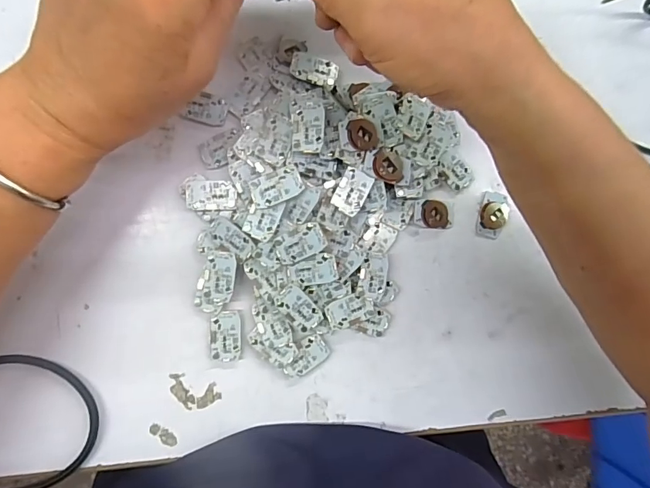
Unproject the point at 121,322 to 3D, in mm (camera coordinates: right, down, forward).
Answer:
(-124, 48, 265)

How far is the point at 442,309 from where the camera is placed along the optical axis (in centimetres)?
29.3

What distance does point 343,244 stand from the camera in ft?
0.862

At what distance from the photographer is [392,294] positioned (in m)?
0.283

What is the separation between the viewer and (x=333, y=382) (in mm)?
282

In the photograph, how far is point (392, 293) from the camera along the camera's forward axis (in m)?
0.283

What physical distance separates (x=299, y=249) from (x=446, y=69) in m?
0.126

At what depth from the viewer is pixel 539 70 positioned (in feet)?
0.565

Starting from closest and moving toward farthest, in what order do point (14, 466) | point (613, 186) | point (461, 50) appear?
point (461, 50), point (613, 186), point (14, 466)

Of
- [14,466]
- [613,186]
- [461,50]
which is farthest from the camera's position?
[14,466]

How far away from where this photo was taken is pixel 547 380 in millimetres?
303

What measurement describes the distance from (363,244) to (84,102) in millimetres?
172

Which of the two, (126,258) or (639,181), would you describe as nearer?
(639,181)

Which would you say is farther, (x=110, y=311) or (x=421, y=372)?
(x=421, y=372)

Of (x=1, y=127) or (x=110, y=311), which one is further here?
(x=110, y=311)

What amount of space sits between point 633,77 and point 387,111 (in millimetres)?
192

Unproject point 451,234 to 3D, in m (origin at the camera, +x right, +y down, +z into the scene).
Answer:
(0.083, -0.007, 0.293)

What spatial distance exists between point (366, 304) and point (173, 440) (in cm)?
14.4

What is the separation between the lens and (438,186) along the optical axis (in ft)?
0.957

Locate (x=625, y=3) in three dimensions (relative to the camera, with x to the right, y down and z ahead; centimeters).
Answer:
(21.1, -16.9, 31.0)

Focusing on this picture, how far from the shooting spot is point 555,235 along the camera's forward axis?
220mm

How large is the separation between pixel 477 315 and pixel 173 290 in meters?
0.196

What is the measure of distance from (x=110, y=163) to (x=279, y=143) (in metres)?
0.107
